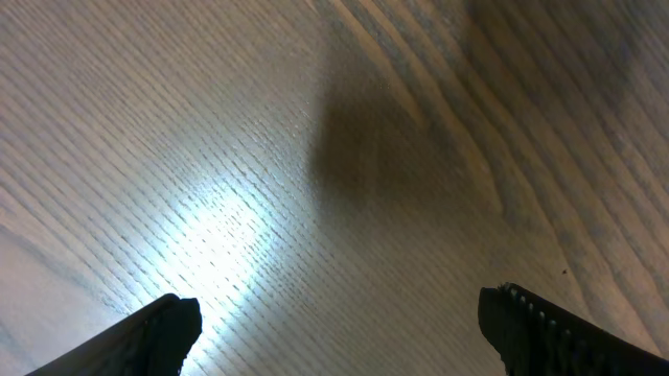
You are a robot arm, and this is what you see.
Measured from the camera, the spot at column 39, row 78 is 16 centimetres away.
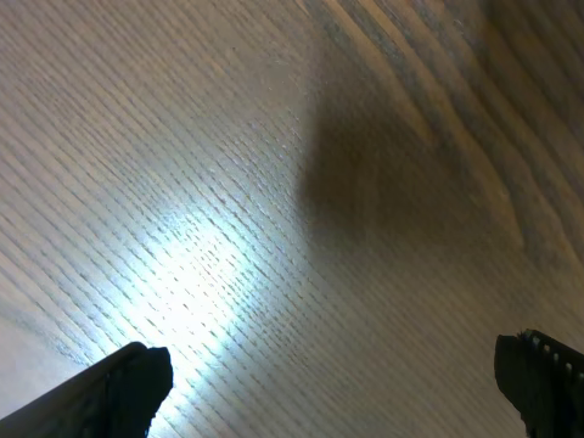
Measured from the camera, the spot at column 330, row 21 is 16 centimetres away.
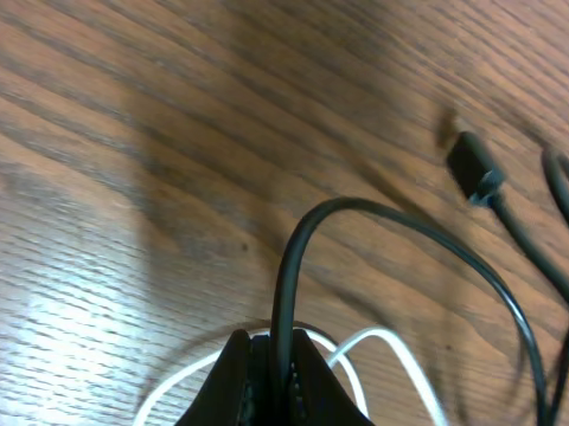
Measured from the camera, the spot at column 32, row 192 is 12 centimetres away.
